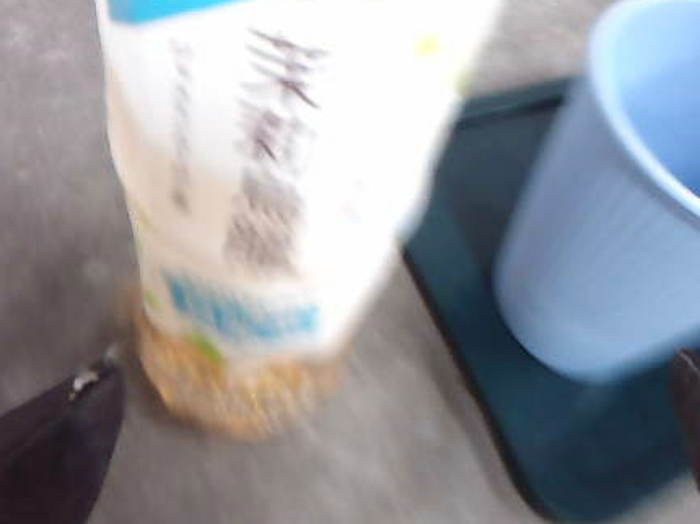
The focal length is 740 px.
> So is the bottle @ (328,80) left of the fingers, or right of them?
Left
